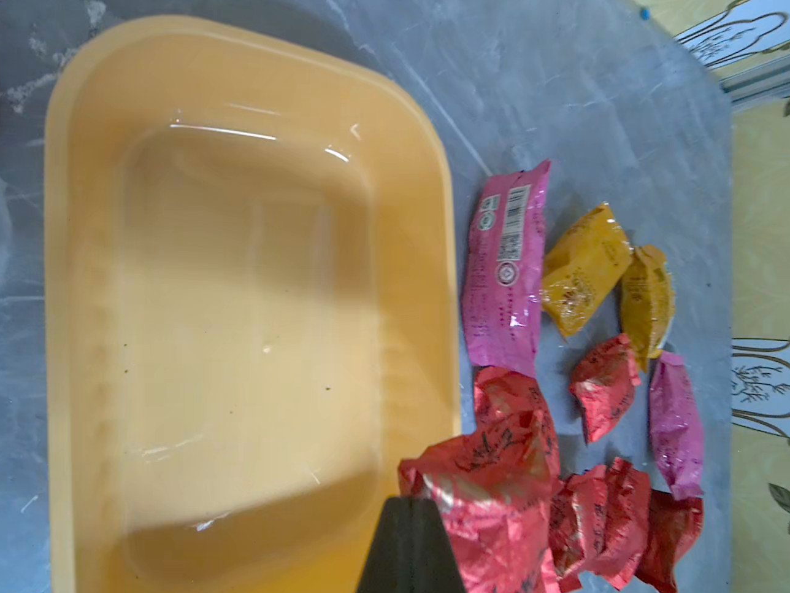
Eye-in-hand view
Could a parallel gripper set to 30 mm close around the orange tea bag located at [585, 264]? No
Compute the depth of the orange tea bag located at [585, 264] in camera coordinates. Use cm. It's 33.9 cm away.
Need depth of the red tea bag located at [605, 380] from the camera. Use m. Approximately 0.354 m.
